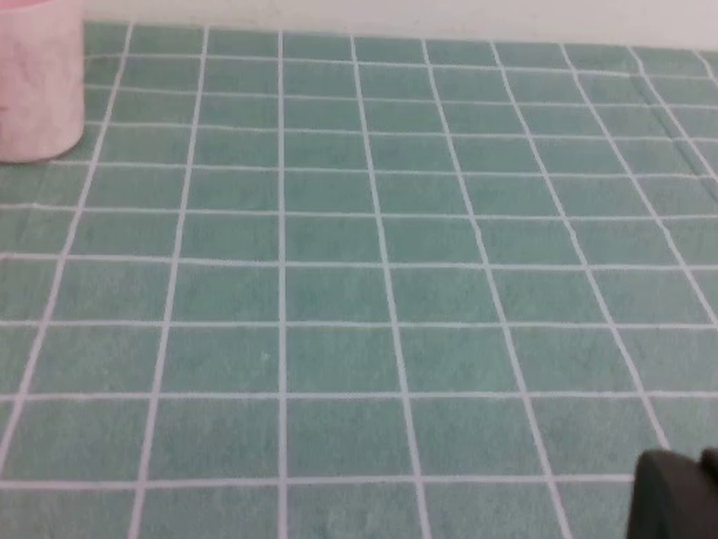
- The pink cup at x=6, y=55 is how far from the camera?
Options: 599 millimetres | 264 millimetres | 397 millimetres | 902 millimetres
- 397 millimetres
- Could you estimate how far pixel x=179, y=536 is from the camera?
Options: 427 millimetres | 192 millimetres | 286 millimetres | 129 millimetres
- 286 millimetres
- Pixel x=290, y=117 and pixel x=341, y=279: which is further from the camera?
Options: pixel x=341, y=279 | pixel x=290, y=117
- pixel x=290, y=117
